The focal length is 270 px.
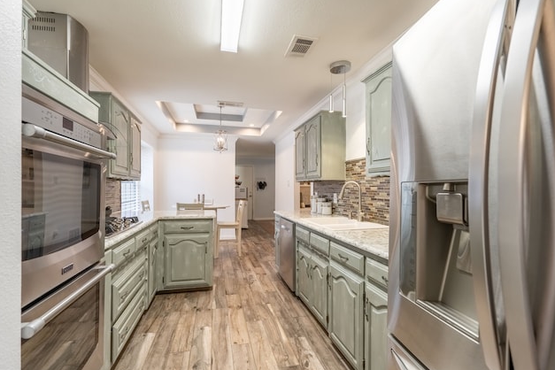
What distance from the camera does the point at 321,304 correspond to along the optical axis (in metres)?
2.19

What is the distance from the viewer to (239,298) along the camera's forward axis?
2.92 m

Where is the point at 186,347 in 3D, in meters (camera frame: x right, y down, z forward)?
(-0.70, 1.24, 2.01)

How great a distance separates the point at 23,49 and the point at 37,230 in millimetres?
561

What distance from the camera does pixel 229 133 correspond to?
6.06m

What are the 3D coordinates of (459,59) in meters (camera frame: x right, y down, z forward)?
(0.47, -0.32, 0.68)

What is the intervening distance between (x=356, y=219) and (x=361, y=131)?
0.94 m

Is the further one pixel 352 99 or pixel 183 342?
pixel 352 99

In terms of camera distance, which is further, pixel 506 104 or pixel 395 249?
pixel 395 249

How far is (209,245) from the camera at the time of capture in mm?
3056

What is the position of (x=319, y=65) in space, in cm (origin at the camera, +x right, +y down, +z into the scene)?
(41, -119, 265)

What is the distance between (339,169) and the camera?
311 cm

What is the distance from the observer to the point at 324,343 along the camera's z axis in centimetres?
209

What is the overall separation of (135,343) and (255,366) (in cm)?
97

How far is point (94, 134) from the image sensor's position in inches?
46.6

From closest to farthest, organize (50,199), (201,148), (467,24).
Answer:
(467,24), (50,199), (201,148)

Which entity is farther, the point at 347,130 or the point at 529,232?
the point at 347,130

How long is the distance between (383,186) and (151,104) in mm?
3445

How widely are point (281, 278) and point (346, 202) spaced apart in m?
1.32

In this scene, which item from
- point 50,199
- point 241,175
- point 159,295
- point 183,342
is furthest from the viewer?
point 241,175

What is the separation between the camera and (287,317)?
8.21ft

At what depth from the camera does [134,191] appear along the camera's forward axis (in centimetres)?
506

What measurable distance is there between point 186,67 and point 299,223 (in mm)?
1971
